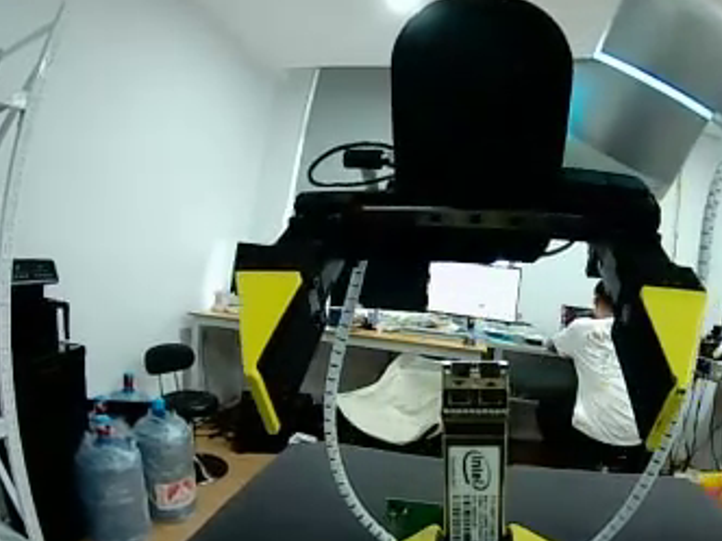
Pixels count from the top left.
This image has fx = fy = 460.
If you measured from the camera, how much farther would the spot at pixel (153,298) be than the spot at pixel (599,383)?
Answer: The depth gap between the spot at pixel (599,383) and the farther spot at pixel (153,298) is 0.49 m.
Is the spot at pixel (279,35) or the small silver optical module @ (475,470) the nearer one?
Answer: For the spot at pixel (279,35) versus the small silver optical module @ (475,470), closer to the camera is the small silver optical module @ (475,470).
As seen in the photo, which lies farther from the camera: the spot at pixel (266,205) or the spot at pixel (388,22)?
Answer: Between the spot at pixel (266,205) and the spot at pixel (388,22), the one lying at greater depth is the spot at pixel (266,205).
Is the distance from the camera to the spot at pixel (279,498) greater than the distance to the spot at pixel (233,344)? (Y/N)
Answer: N
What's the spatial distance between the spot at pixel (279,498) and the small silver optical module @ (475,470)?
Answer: The spot at pixel (279,498) and the small silver optical module @ (475,470) sit about 0.49 m from each other.
